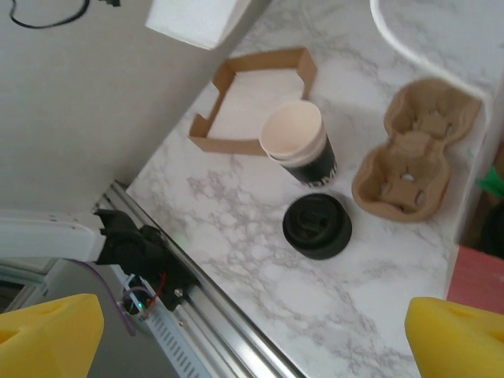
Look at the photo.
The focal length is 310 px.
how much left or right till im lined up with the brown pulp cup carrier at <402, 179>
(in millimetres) Probably 203mm right.
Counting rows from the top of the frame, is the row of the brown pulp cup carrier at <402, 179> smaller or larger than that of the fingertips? The row number is smaller for the brown pulp cup carrier at <402, 179>.
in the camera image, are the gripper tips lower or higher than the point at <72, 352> In the camera image, the gripper tips appear higher than the point at <72, 352>.
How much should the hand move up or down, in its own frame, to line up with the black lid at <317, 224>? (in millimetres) It's 141mm down.
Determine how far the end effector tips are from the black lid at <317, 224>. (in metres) 0.332m.
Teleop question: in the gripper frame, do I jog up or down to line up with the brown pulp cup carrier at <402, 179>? The gripper should go down.
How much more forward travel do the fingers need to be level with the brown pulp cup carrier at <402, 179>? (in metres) Roughly 0.326m ahead of the tips.
